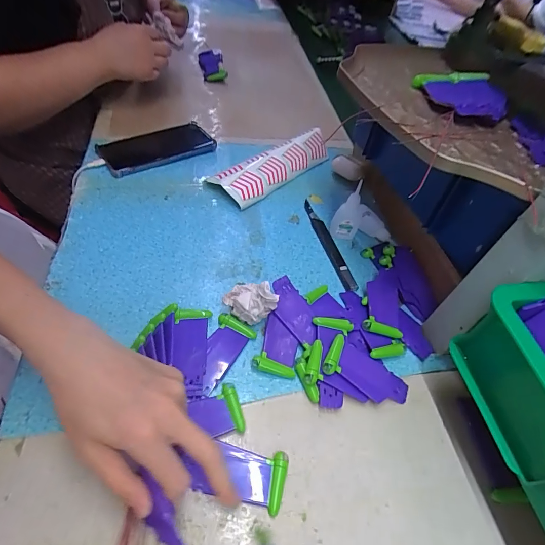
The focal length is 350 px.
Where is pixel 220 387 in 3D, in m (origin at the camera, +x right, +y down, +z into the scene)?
(-0.049, 0.108, 0.329)

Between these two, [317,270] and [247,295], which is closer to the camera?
[247,295]

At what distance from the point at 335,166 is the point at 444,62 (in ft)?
0.625

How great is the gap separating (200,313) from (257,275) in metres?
0.088

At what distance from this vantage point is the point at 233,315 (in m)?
0.369

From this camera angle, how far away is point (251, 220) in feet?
1.556

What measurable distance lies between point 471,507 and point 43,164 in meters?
0.752

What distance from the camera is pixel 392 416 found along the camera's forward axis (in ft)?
1.097

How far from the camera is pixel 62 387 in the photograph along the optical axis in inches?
9.25

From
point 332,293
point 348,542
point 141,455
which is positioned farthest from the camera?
point 332,293

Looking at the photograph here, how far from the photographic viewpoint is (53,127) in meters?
0.604

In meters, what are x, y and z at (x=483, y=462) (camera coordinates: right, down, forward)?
(0.190, 0.171, 0.316)

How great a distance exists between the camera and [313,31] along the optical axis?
95.5 cm

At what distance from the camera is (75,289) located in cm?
37.6

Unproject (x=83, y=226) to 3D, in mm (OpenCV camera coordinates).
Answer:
(-231, -57, 430)

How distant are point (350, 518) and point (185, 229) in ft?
1.145

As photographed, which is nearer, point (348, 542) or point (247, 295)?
point (348, 542)

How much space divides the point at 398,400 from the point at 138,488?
23.9 centimetres

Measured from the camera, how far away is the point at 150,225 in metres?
0.445

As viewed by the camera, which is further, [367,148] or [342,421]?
[367,148]

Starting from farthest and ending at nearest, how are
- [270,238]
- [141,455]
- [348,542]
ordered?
[270,238], [348,542], [141,455]

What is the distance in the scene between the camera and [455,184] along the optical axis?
0.347 metres

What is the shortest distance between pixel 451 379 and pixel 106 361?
1.073 ft
